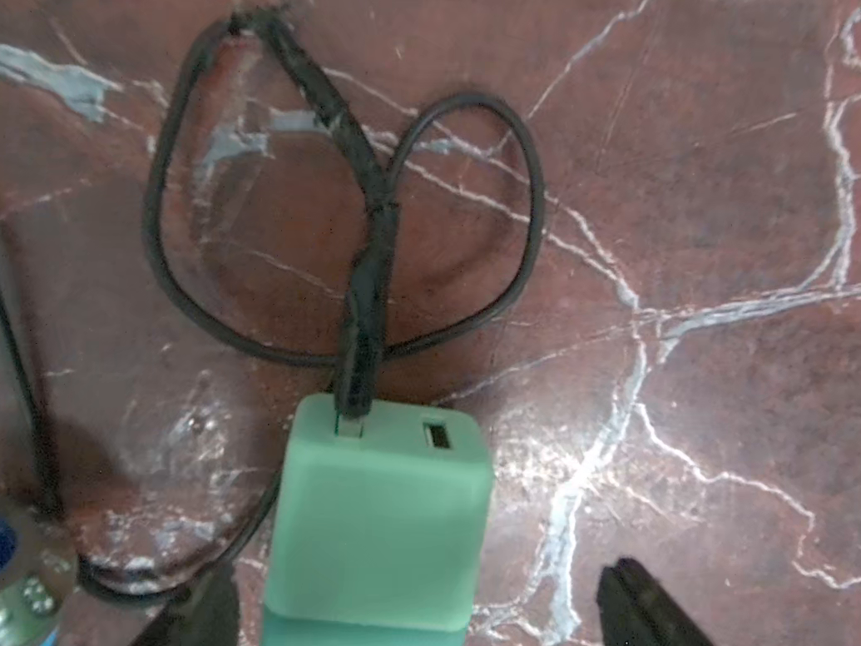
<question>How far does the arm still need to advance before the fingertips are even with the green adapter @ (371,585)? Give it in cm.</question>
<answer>0.7 centimeters</answer>
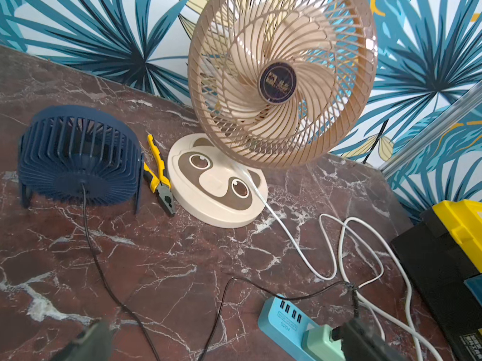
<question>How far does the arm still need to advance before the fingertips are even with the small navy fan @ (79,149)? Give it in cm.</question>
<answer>18.6 centimeters</answer>
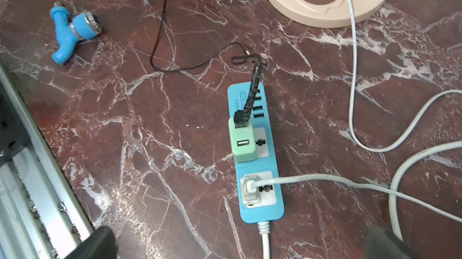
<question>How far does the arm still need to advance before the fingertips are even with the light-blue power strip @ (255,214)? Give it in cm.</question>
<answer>13.7 centimeters</answer>
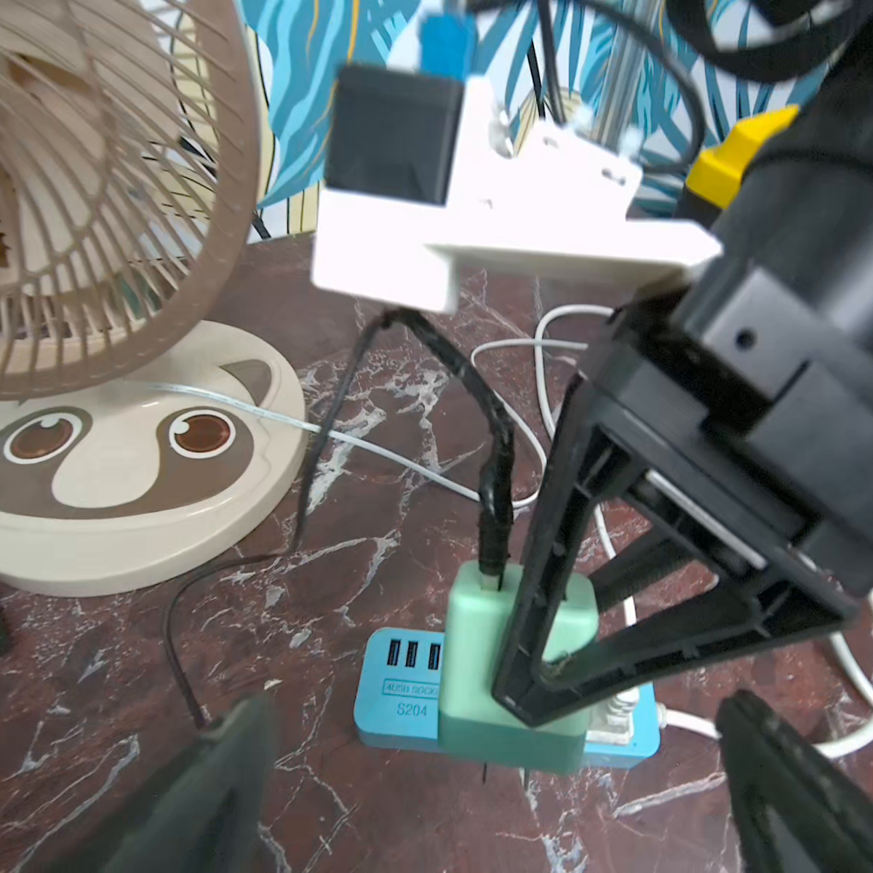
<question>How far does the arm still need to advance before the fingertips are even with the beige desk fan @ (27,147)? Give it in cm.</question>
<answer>13.6 centimeters</answer>
